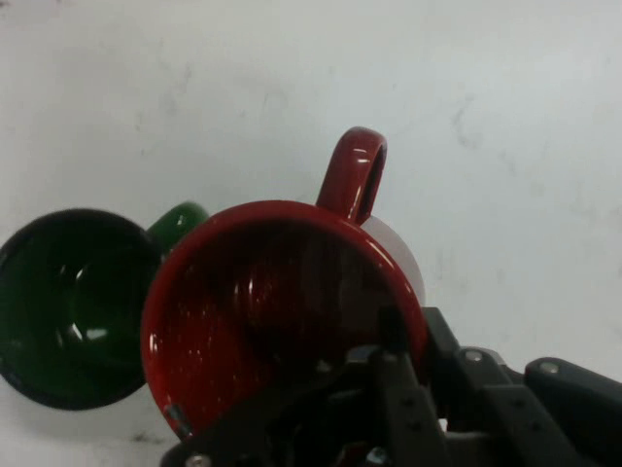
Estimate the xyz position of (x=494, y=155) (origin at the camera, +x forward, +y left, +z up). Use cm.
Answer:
(35.5, -11.0, 4.7)

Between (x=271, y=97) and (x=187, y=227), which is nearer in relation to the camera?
(x=187, y=227)

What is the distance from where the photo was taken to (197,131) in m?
0.358

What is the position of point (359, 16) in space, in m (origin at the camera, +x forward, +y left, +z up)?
(0.365, -0.029, 0.134)

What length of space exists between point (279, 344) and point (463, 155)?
7.48 inches

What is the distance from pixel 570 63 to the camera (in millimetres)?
361

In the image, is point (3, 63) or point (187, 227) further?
point (3, 63)

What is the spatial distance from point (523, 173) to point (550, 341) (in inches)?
3.94

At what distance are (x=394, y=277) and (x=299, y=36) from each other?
0.808ft

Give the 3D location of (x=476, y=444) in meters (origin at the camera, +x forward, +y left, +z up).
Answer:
(0.107, -0.030, -0.038)

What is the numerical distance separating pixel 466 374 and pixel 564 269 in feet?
0.807

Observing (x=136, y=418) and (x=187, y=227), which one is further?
(x=136, y=418)

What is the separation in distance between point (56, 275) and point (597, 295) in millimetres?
301

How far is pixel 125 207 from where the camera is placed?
354 millimetres

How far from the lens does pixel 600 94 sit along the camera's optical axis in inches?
14.12

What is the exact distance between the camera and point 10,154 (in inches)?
14.07

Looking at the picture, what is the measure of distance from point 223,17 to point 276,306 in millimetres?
219

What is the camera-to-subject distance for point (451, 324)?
0.345 m

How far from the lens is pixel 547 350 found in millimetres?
343

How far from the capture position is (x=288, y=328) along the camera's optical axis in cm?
22.4

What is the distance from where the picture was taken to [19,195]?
35.5cm
